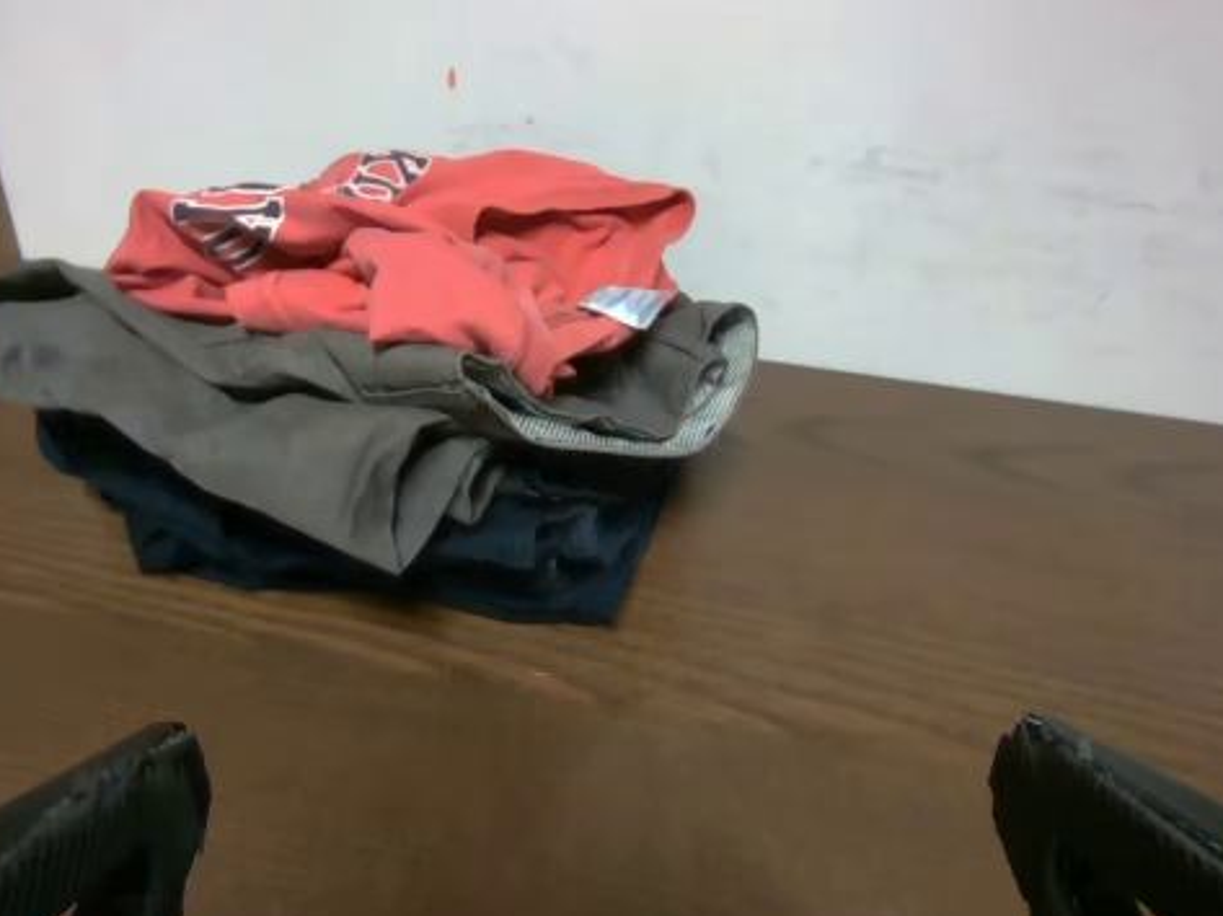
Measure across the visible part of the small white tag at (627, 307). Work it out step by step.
Physical size ~ 3.5 cm
Edges: (580, 303), (657, 310)
Apparent size = sqrt((657 - 580)**2 + (310 - 303)**2) = 77 px
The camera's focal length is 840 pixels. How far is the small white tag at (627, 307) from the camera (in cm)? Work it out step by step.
Depth = focal length * physical size / apparent size = 840 * 3.5 / 77 = 38.2 cm
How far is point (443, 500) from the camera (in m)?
0.288
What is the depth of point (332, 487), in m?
0.268
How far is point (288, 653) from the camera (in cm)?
32.7
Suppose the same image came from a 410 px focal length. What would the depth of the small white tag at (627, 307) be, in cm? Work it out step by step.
Depth = focal length * physical size / apparent size = 410 * 3.5 / 77 = 18.6 cm
